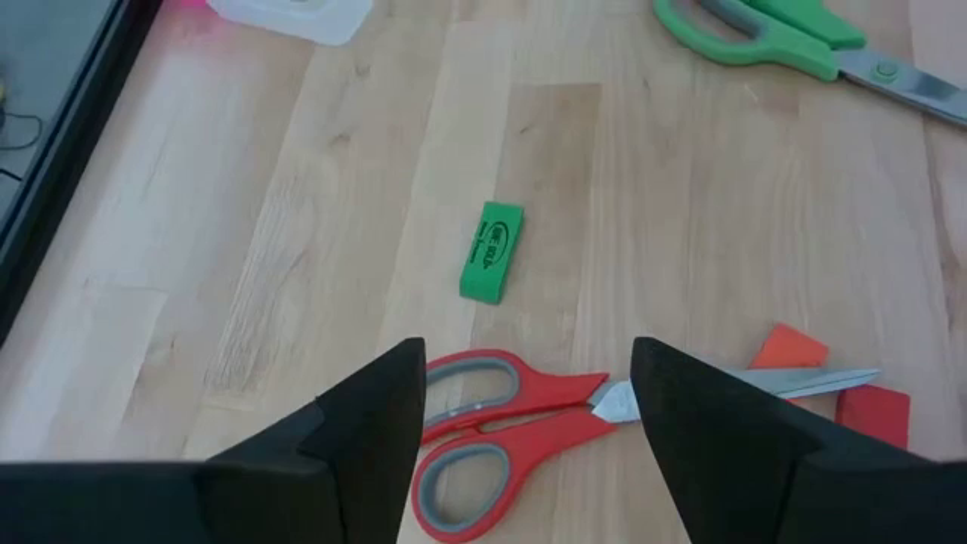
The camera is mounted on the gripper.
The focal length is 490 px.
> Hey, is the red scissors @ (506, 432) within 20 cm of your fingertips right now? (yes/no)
Yes.
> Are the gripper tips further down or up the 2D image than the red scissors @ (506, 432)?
Up.
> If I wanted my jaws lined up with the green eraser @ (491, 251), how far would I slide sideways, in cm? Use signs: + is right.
-0.8
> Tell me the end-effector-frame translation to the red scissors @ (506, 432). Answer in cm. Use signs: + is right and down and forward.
[-0.2, 7.3, 7.0]
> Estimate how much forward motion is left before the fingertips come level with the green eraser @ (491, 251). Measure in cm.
12.6
